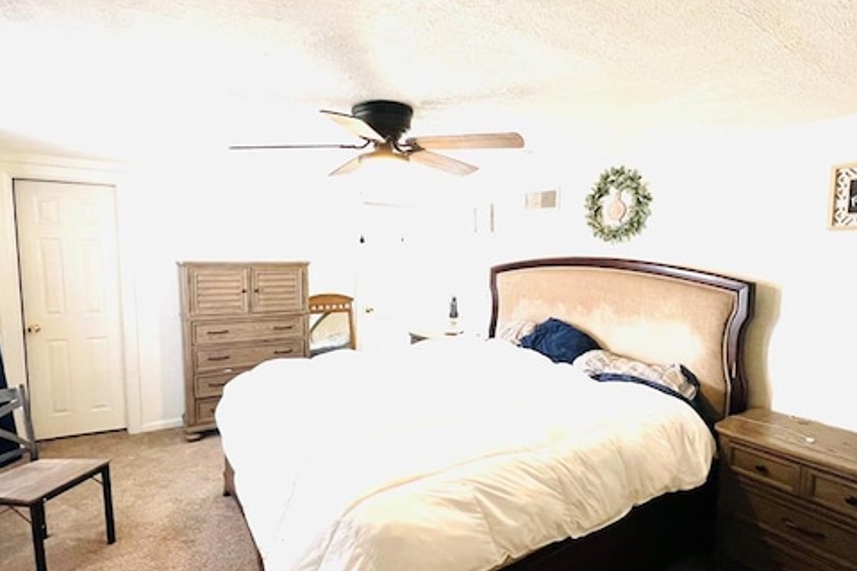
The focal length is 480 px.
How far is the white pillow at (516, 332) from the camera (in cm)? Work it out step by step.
Edges: (496, 337), (537, 324)
Physical span ≈ 33.7 cm
Span in pixels = √((537 - 496)² + (337 - 324)²) = 43 px
Depth = focal length · physical span / span in pixels = 480 · 33.7 / 43 = 376.2 cm
